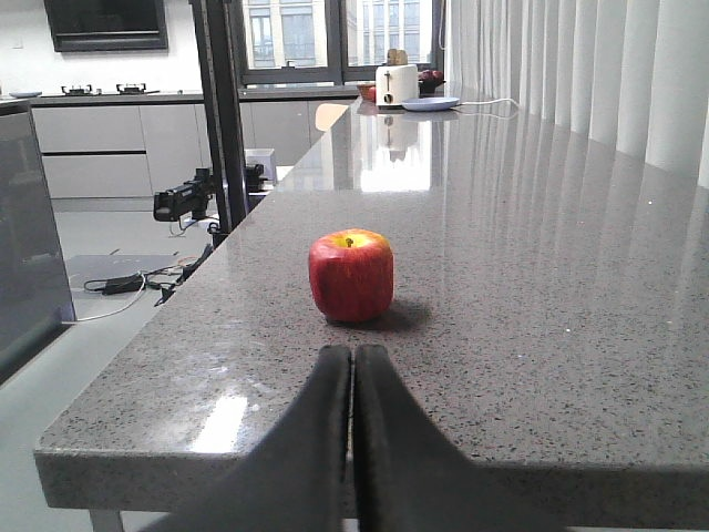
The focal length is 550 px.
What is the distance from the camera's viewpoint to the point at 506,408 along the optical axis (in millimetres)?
324

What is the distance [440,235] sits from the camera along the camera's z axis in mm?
647

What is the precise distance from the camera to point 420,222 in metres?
0.705

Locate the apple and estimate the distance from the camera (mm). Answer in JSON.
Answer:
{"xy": [350, 275], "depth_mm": 406}

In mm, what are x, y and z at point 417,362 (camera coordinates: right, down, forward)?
(42, 79, 374)

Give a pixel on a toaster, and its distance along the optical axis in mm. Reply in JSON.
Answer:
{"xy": [398, 83], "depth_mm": 2165}

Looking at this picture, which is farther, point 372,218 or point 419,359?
point 372,218

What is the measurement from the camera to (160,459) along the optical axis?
0.975 feet

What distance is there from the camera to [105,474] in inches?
11.91

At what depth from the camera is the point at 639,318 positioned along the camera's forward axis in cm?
42.7

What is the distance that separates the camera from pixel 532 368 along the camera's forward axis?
36.3 centimetres

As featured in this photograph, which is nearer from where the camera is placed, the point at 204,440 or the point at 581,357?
the point at 204,440

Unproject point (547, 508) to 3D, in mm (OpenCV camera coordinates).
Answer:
(99, 134, 283)

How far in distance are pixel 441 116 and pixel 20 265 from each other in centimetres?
164.7

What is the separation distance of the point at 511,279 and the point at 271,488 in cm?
46.8

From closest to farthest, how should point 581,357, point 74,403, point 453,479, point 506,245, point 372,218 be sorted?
1. point 453,479
2. point 74,403
3. point 581,357
4. point 506,245
5. point 372,218

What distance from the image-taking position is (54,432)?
317 mm

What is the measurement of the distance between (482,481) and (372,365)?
39 mm

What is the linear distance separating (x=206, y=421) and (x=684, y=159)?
35.28 inches
